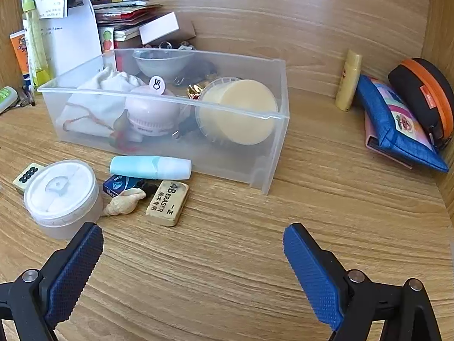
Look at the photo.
> If the yellow bottle located at (351, 73) were spun around to face directly away from the eraser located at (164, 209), which side of the picture would it be facing, left or right?
right
> If someone pokes the right side of the blue pouch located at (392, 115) from the camera's perspective, does it slide closer or farther with respect to the eraser?
closer
> If they were matching objects, which would take up fewer pixels in this wrist-camera shot, the yellow bottle located at (351, 73) or the eraser?
the yellow bottle
> If you ran a tape measure from the lens to each object, which of the eraser or the yellow bottle located at (351, 73) would give the smaller reading?
the eraser
> With the camera held level facing south, which way from centre lies the blue pouch, east or west?
west
